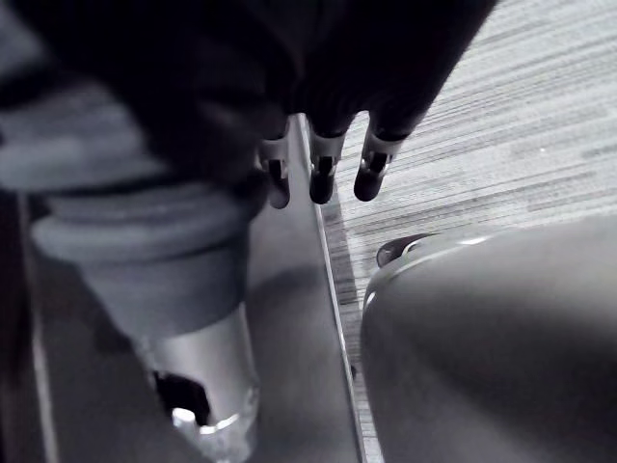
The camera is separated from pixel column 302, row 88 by 0.075 m.
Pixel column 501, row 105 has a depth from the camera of 0.511 m.
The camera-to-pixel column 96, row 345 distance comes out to 0.089 m.
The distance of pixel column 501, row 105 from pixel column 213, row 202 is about 0.631 m.
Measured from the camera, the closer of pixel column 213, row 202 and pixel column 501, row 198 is pixel column 213, row 202.
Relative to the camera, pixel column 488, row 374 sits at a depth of 0.118 m.
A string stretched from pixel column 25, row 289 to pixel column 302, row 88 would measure 0.087 m.
